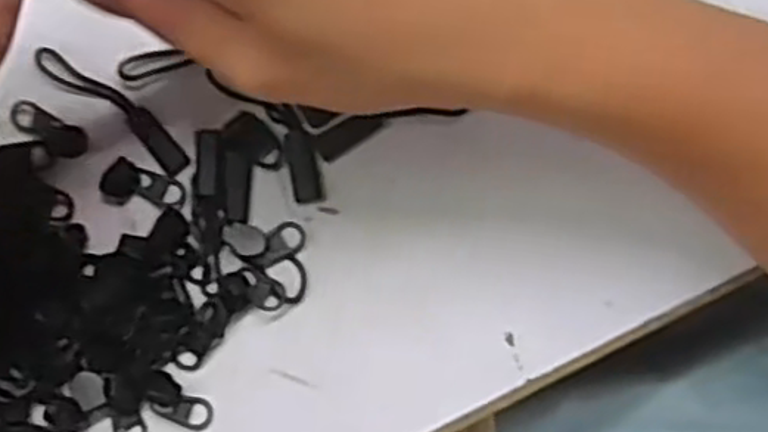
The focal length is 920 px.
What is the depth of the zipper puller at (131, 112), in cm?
30.8
